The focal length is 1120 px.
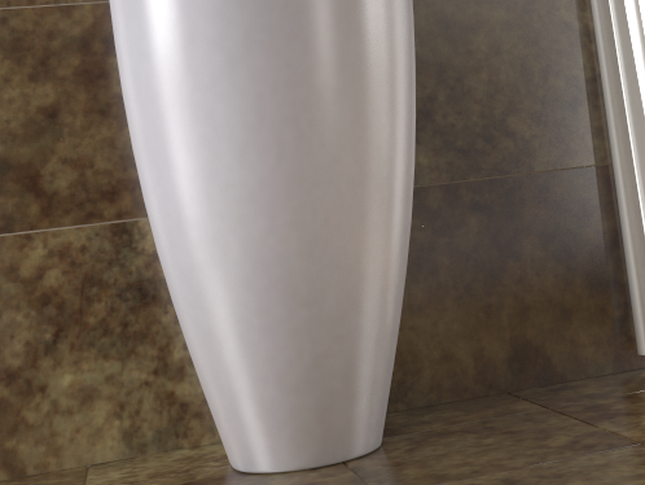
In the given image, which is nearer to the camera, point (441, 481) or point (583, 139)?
point (441, 481)

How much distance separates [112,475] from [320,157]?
58 cm

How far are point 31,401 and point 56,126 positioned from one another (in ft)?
1.36

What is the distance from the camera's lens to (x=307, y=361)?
1.54m

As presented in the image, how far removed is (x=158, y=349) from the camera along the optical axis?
187 cm

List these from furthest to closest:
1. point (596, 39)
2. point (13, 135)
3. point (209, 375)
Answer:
point (596, 39)
point (13, 135)
point (209, 375)

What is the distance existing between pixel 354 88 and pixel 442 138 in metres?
0.47

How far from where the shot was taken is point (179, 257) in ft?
5.13

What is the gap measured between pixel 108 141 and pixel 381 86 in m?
0.53

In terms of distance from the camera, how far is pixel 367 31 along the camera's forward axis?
4.94 ft

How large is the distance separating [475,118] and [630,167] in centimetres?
28

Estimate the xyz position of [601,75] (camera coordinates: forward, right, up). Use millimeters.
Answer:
(1956, 497, 290)

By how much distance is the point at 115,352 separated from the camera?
73.0 inches

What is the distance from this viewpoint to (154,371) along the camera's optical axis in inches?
73.4

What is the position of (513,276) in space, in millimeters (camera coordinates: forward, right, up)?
(1959, 328, -59)

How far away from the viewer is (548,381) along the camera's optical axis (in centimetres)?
197

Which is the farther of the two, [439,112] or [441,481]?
[439,112]

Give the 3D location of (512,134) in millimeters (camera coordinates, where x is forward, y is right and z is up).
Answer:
(1961, 333, 186)

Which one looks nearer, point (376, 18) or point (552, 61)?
point (376, 18)

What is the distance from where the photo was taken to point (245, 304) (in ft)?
4.99

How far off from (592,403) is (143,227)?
75cm

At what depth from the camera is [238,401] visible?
1.57 metres

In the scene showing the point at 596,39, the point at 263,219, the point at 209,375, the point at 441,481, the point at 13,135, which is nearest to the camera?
the point at 441,481
